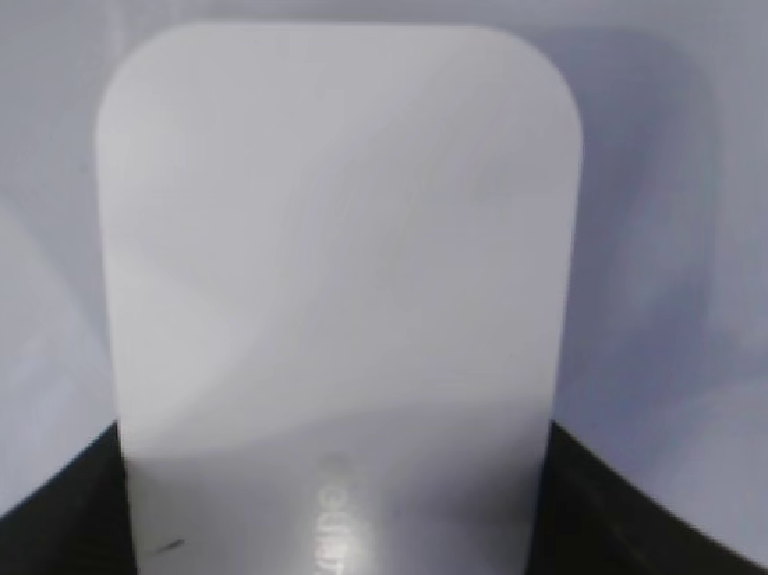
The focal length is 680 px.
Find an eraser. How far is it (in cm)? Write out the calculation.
Position in the image: (340, 293)
Edges: (112, 345), (559, 345)
Span in the image = 559 - 112 = 447 px
True span: about 6.0 cm
Distance = focal length * true span / span in the image = 680 * 6.0 / 447 = 9.1 cm
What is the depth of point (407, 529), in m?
0.101
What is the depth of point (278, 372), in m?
0.093
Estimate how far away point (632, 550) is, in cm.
7.5
